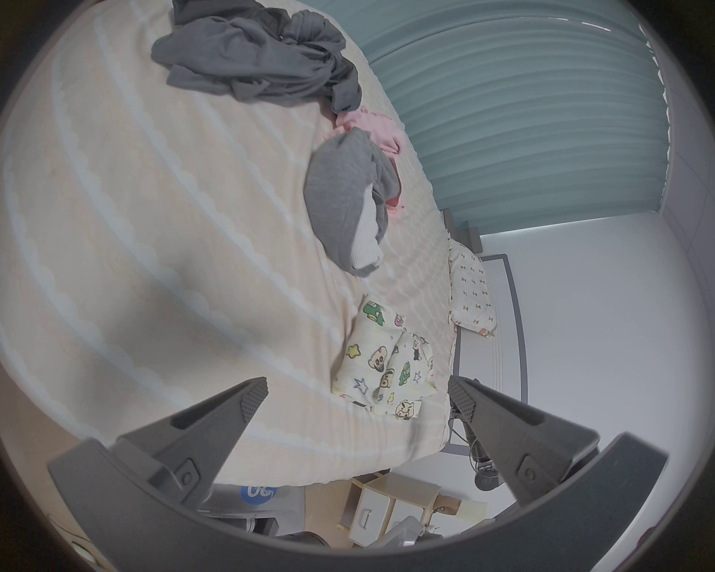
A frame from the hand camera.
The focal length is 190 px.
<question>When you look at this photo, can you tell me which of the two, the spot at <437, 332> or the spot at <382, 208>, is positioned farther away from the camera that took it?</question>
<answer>the spot at <437, 332></answer>
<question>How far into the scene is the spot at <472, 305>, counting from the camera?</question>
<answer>42.6 inches</answer>
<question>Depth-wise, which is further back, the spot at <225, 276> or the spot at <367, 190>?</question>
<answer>the spot at <367, 190></answer>
